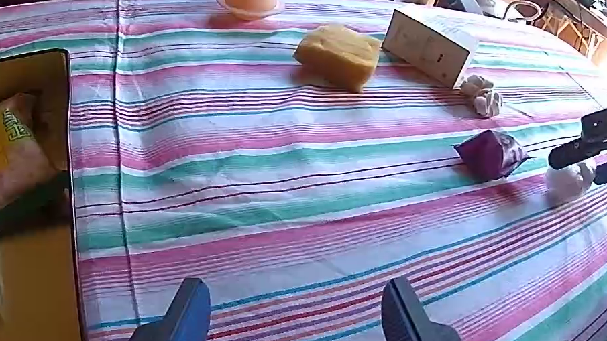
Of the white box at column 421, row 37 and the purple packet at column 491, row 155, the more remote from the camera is the white box.
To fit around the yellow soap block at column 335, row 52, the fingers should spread 7.0 cm.
